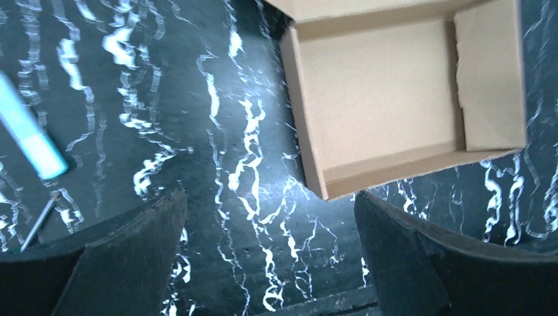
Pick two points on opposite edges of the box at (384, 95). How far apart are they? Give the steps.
Physical size ≈ 27.4 cm
Edge pixels: (291, 100), (523, 88)
Size in pixels = √((523 - 291)² + (100 - 88)²) = 232 px
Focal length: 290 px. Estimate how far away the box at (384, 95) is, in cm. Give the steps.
Depth = focal length · physical size / size in pixels = 290 · 27.4 / 232 = 34.2 cm
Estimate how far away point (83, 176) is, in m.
0.318
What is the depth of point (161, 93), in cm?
32.2
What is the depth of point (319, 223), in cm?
37.5
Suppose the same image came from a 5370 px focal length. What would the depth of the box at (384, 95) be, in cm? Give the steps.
Depth = focal length · physical size / size in pixels = 5370 · 27.4 / 232 = 634.2 cm
